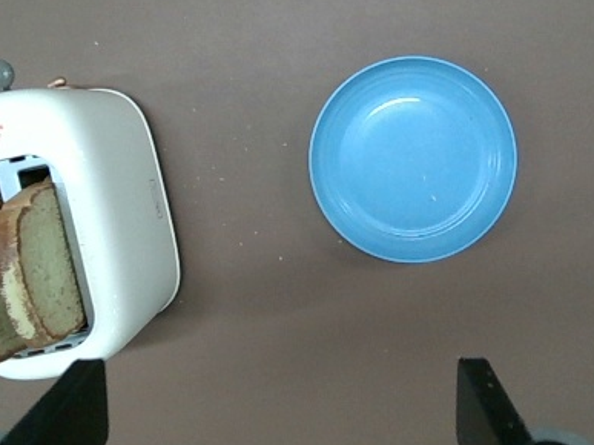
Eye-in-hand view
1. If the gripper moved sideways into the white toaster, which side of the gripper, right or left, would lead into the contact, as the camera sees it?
left
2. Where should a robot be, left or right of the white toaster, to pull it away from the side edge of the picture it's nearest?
right
